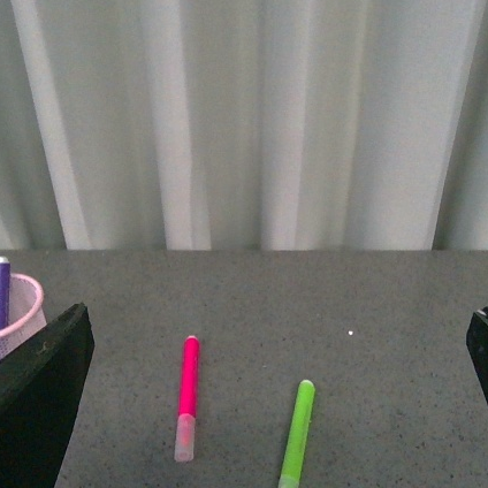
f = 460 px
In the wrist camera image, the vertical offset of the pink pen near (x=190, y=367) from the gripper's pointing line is 10.9 in down.
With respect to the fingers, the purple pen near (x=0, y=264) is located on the left.
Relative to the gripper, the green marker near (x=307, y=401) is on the right.
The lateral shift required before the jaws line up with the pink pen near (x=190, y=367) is 2.0 in to the left.
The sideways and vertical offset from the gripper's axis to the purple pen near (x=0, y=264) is 8.9 in to the left and 7.0 in down.
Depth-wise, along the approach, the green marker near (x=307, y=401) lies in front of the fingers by 7.8 in.
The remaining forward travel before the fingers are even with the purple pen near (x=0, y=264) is 10.4 in.
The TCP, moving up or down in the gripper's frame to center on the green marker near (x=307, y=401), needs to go 11.0 in down.
